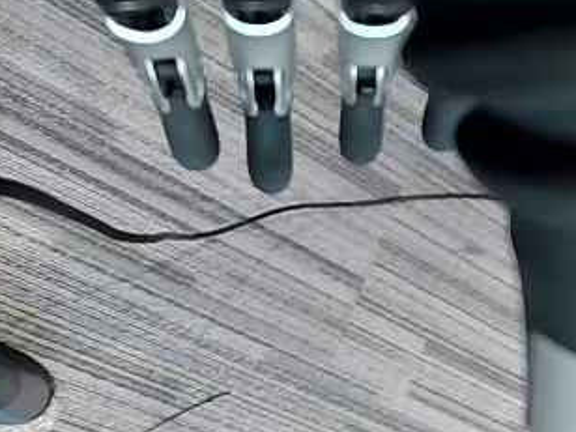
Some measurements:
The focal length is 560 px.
- please estimate depth for point [193, 86]
- Approx. 15.0 centimeters.
- In this image, is point [174, 388] over 45 centimeters away from the camera?
- Yes.
- Please tell me the depth of point [311, 421] as seen from the camera.
- Approx. 63.8 centimeters.
- Compute the depth of point [43, 309] in camera coordinates.
- Approx. 55.5 centimeters.
- What's the depth of point [563, 40] in this frame?
- Approx. 5.1 centimeters.
- How far apart are point [193, 86] and point [199, 158] in real space, point to point?
- Approx. 3.1 centimeters.
- Along the viewing direction, how far away is point [36, 330]?
- Approx. 55.1 centimeters.
- Is the camera more than 10 centimeters away from point [199, 158]?
- Yes.
